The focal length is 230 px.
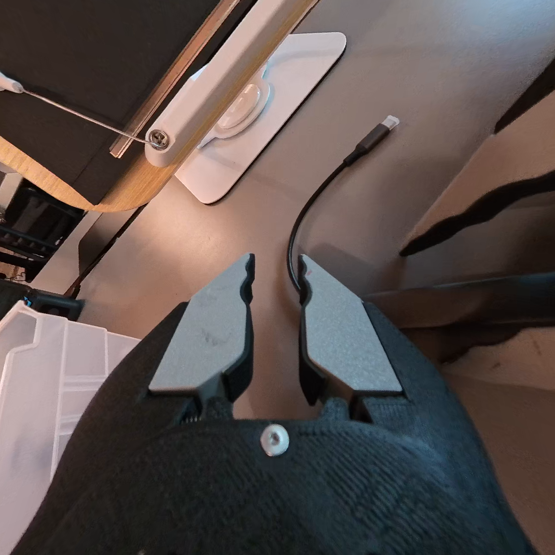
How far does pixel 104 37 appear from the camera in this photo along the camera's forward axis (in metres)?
0.137

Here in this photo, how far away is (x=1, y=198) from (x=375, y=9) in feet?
2.358

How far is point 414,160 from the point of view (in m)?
0.157

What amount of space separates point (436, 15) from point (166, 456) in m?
0.325

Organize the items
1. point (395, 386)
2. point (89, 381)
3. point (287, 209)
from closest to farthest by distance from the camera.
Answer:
point (395, 386)
point (89, 381)
point (287, 209)

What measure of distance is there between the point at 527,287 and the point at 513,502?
0.085 m

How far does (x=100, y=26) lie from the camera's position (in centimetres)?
13.5

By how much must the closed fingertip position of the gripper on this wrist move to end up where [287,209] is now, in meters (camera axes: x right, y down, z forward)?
(0.009, -0.044, 0.046)

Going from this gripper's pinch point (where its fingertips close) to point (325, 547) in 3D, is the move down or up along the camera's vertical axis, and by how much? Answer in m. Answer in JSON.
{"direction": "down", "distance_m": 0.058}

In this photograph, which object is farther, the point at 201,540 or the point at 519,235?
the point at 519,235

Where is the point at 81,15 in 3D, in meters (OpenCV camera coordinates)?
(-0.111, -0.148, 0.132)

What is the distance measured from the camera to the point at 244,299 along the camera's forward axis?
10.5 centimetres

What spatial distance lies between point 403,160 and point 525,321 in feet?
0.388

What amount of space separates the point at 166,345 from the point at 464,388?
12.9 centimetres

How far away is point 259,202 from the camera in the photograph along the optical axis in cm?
22.0

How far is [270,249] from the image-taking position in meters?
0.194

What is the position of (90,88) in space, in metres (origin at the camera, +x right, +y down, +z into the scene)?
(-0.115, -0.116, 0.143)

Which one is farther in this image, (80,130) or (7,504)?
(80,130)

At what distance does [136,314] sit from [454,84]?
34.3cm

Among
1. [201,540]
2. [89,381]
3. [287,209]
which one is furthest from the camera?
[287,209]

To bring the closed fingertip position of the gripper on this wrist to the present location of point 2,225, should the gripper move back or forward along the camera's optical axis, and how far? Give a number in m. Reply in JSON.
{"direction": "forward", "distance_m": 0.335}

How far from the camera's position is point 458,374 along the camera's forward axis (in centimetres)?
10.9

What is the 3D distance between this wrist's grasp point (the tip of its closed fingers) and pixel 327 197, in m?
0.069

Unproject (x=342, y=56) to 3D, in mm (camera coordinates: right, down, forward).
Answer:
(64, -220, 231)

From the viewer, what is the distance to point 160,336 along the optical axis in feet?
0.260

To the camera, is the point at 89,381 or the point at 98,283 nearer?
the point at 89,381

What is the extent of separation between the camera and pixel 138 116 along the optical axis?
15.2 centimetres
